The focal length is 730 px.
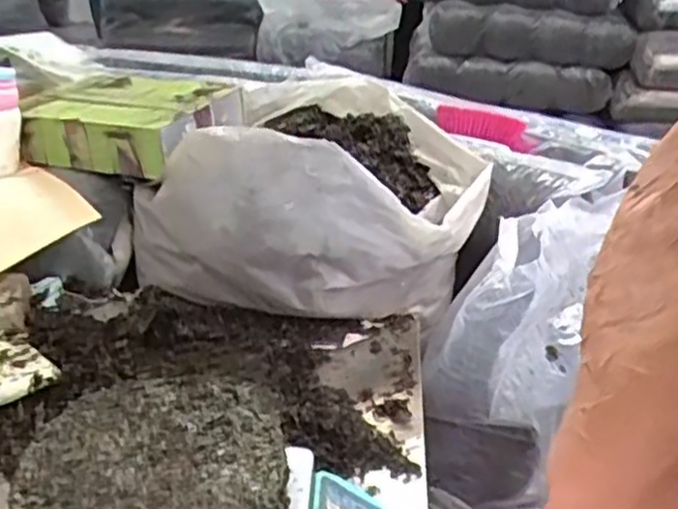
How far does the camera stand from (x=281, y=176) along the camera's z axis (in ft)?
3.196

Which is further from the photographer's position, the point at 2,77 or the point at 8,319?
the point at 2,77

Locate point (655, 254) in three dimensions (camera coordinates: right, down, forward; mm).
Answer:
(84, 0, 195)

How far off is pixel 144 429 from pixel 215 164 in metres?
0.474

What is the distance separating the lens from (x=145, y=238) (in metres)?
1.132

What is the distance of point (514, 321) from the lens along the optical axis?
92.4 cm

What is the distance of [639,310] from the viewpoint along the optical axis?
189 millimetres

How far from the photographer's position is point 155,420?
0.633 m

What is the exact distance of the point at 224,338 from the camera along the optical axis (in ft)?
3.214

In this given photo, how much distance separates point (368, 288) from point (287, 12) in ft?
5.665

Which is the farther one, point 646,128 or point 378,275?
point 646,128

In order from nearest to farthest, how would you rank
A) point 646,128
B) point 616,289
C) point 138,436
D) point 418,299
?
1. point 616,289
2. point 138,436
3. point 418,299
4. point 646,128

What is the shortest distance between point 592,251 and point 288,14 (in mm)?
1668

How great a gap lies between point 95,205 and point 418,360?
2.004ft

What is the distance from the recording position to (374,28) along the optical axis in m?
2.694

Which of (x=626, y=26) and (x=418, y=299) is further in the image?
(x=626, y=26)

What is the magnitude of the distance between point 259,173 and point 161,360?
27.9 cm

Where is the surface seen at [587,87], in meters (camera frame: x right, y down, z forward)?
(0.903, -0.606, 2.671)

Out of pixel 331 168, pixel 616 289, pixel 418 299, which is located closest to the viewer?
pixel 616 289

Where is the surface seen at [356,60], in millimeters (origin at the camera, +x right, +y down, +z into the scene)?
(60, -670, 2538)

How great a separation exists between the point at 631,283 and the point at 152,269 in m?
1.016

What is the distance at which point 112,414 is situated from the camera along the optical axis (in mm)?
639

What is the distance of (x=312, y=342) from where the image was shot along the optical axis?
1.062 metres
